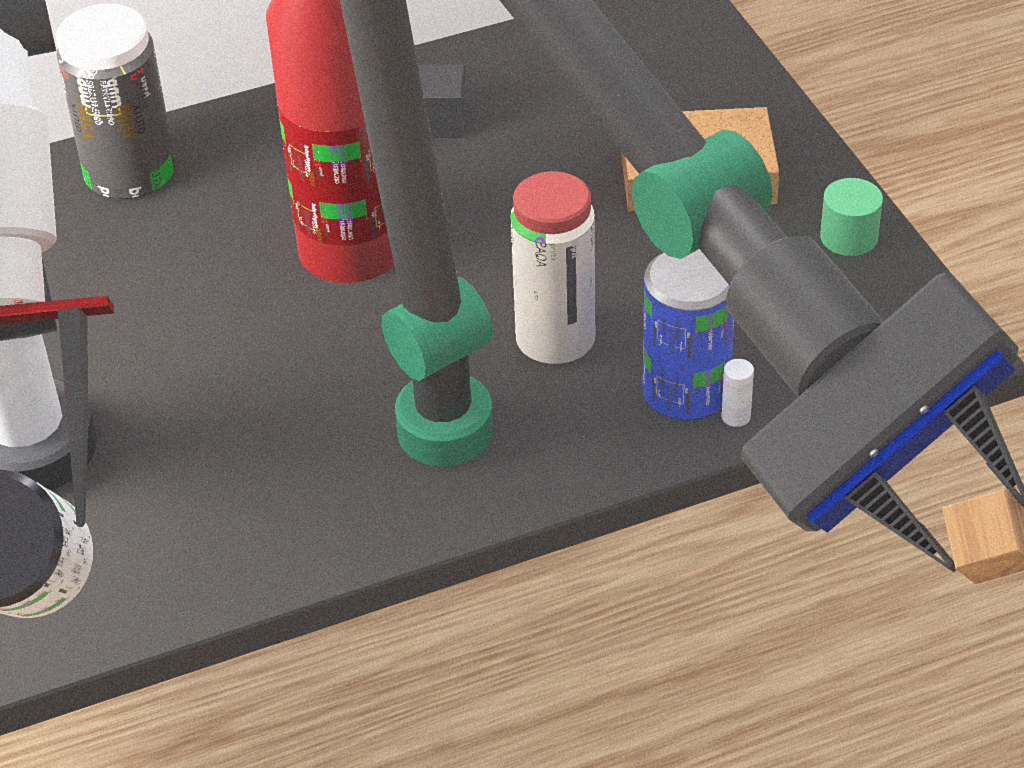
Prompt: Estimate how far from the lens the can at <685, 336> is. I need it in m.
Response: around 1.58m

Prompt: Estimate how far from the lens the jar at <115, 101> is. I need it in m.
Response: around 1.77m

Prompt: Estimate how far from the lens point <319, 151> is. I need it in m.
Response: around 1.67m

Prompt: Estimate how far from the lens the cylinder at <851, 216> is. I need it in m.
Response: around 1.74m

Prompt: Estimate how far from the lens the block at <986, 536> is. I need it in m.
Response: around 1.09m

